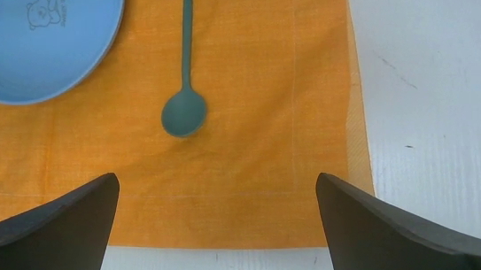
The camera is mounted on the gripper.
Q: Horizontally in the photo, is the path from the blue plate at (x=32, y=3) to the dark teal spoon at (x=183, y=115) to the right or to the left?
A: right
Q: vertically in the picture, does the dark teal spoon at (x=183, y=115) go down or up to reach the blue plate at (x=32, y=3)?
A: up
